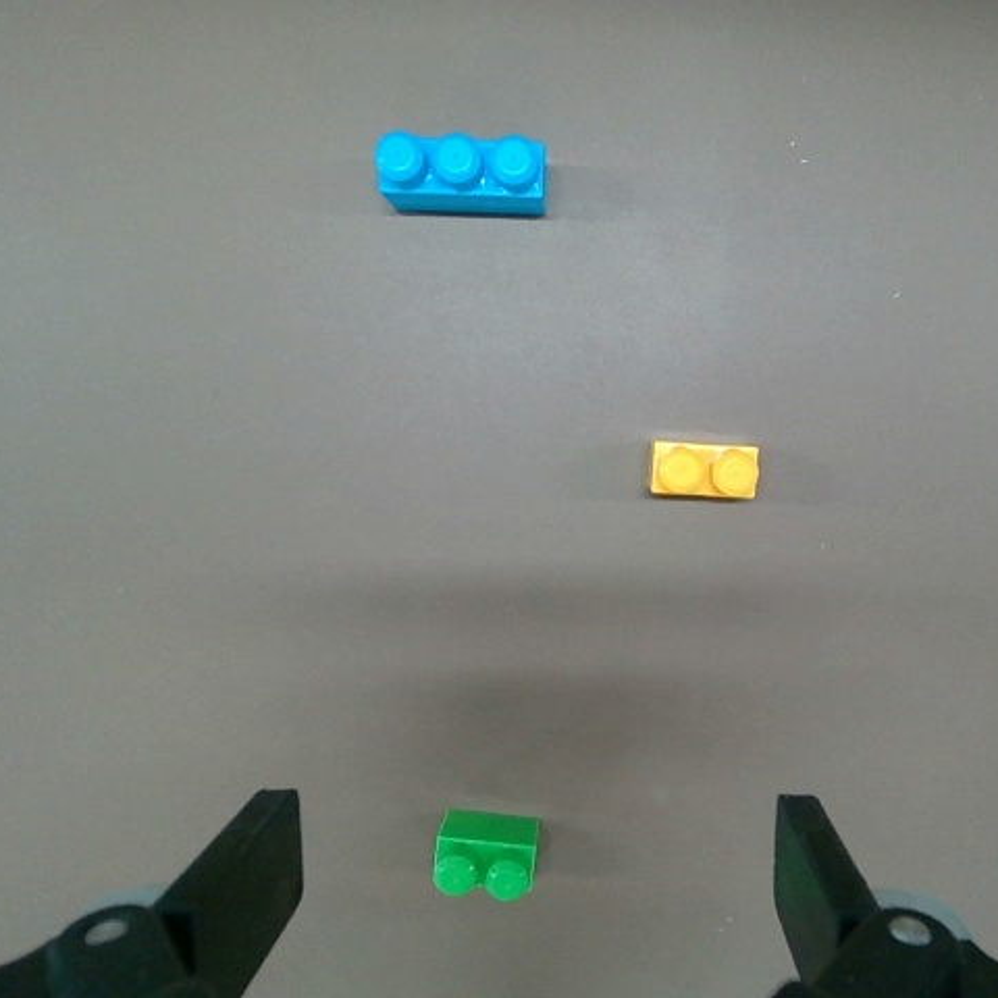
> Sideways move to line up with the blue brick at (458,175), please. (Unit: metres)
Roughly 0.066 metres left for the blue brick at (458,175).
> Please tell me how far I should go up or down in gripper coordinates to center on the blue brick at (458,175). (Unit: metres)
The gripper's vertical error to the blue brick at (458,175), expressed in its own frame, is 0.222 metres up.
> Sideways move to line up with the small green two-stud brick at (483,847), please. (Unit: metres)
Roughly 0.058 metres left for the small green two-stud brick at (483,847).
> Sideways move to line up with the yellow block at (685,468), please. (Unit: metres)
Roughly 0.064 metres right for the yellow block at (685,468).
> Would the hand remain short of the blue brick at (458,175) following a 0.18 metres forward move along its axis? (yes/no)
Yes.
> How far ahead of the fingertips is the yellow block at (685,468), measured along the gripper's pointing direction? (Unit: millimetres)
Approx. 313 millimetres.
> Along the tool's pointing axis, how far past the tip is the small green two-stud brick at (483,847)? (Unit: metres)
About 0.321 metres, forward only.
